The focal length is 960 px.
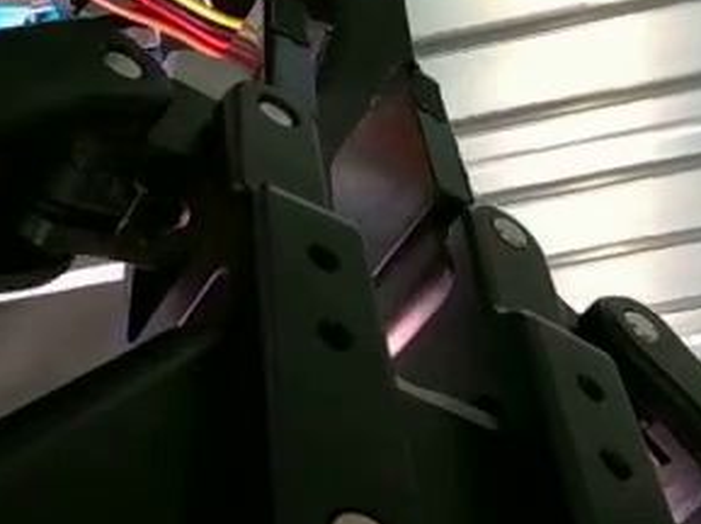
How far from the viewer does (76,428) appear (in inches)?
2.86

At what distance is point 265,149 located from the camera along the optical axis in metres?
0.11

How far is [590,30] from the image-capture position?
38.4 centimetres

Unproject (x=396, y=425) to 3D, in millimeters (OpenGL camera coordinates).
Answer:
(4, -13, -81)

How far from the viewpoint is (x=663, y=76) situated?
400mm

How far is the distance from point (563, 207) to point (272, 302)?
0.37 meters

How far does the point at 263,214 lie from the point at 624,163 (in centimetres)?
35.4

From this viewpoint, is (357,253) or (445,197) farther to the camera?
(445,197)

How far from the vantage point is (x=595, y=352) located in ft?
0.34

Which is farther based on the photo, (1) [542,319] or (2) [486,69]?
(2) [486,69]

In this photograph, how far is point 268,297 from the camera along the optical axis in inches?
3.38

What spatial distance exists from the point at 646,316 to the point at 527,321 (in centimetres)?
3.2

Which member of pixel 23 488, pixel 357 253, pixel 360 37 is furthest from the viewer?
pixel 360 37

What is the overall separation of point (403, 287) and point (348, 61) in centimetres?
7.2

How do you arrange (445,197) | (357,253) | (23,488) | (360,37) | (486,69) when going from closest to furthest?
(23,488) → (357,253) → (445,197) → (360,37) → (486,69)

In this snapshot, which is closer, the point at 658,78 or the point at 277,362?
the point at 277,362

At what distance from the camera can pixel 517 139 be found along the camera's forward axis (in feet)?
1.36

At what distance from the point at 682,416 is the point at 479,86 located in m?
0.30

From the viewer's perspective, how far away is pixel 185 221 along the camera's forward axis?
11.4 cm

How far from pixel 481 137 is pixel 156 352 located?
340mm

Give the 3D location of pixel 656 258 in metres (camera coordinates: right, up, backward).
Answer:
(0.140, 0.003, -0.458)

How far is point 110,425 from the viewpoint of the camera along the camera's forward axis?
0.07m

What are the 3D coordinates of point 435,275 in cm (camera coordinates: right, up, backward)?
(1.1, -0.1, -12.4)
